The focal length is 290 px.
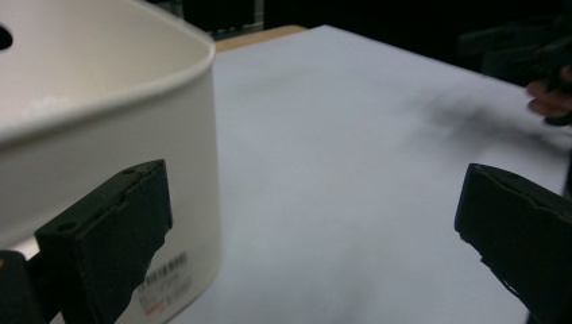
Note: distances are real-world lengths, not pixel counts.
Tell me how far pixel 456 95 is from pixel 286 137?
304 millimetres

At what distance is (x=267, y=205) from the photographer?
249mm

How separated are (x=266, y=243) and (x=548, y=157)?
13.90 inches

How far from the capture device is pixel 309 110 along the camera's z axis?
380mm

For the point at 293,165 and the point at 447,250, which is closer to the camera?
the point at 447,250

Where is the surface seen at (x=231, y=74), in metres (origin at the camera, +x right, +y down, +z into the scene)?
(-0.081, -0.132, 0.443)

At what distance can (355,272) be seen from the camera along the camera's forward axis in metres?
0.208

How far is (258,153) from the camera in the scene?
30.2cm

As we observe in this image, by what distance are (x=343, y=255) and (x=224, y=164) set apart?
0.140 m

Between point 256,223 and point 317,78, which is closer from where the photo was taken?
point 256,223

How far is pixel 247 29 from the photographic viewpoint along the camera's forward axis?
2.620m

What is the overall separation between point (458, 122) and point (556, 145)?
0.117 m

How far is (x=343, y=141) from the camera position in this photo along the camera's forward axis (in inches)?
13.09

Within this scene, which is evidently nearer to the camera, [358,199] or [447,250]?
[447,250]

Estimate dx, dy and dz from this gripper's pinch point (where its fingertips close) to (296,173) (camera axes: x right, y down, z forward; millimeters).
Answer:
(0, 4, 171)

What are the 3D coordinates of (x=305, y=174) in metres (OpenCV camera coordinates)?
(0.020, 0.012, 0.283)

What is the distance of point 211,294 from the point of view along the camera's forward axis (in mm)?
186

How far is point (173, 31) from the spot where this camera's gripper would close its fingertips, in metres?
0.102

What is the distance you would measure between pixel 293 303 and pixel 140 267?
0.138 m

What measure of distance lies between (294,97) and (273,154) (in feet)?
0.430

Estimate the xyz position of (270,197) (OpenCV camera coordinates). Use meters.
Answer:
(-0.013, 0.031, 0.256)

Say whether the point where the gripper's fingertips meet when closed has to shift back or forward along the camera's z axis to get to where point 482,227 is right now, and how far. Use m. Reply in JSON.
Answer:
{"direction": "back", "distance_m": 0.034}

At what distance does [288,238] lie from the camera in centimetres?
22.5

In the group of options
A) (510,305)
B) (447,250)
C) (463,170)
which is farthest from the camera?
(463,170)

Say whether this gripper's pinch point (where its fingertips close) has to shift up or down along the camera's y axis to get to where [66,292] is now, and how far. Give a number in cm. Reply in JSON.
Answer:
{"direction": "down", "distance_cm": 1.9}

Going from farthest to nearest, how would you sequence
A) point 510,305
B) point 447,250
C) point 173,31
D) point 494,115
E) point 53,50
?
point 494,115, point 53,50, point 447,250, point 510,305, point 173,31

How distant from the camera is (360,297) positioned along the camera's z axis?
194mm
